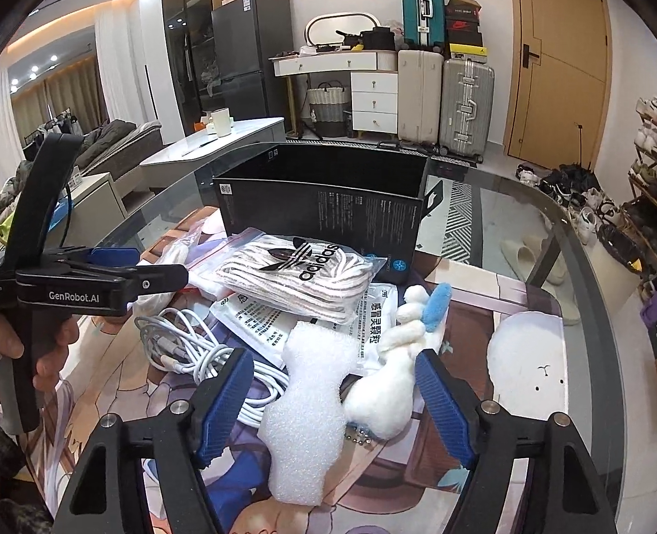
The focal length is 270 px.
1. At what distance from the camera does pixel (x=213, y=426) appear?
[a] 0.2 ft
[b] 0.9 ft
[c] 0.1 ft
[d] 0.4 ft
a
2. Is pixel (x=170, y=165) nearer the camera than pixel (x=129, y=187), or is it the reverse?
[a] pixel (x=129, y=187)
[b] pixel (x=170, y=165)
b
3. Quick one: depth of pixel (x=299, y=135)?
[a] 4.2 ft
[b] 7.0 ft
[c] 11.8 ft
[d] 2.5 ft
b
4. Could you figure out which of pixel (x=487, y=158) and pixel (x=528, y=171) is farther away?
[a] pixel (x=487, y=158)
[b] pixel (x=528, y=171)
a
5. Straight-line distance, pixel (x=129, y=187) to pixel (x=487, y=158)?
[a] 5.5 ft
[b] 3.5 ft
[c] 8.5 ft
c
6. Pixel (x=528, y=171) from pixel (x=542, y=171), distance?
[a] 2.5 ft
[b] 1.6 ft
a
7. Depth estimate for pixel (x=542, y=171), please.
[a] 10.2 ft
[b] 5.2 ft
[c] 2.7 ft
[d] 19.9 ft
b
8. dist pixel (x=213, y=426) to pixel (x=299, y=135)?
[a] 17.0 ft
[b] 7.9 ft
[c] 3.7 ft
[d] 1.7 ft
b
